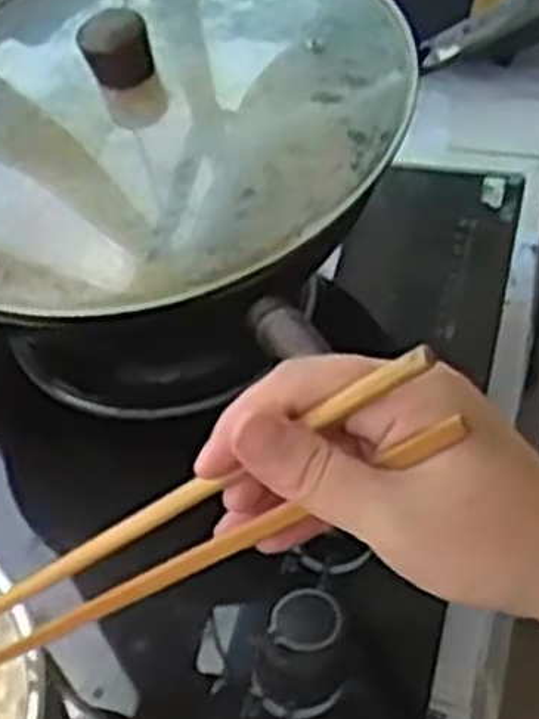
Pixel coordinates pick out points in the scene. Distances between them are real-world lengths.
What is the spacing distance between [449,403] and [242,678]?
1.150ft

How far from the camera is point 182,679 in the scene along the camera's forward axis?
641 mm

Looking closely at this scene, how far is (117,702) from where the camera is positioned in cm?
60.8

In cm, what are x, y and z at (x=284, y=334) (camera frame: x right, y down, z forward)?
(0.8, -1.2, 59.4)

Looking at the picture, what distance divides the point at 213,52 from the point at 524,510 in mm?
704

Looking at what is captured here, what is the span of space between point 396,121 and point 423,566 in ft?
1.274

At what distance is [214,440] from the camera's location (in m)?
0.355

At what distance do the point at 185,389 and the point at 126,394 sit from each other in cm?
3.9

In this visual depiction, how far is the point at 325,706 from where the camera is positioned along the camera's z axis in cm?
61.9

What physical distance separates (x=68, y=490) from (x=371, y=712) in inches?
13.31

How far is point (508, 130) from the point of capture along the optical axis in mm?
1079

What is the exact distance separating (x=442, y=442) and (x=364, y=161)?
33.8cm

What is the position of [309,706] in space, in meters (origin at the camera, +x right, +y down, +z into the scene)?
(0.021, 0.188, 0.620)

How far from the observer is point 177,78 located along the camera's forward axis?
97.6cm

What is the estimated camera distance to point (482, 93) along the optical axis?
1075mm

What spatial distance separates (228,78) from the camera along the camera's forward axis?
0.948 meters

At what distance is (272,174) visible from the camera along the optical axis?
0.639 metres

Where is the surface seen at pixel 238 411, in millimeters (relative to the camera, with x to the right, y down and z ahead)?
(-9, 16, 346)
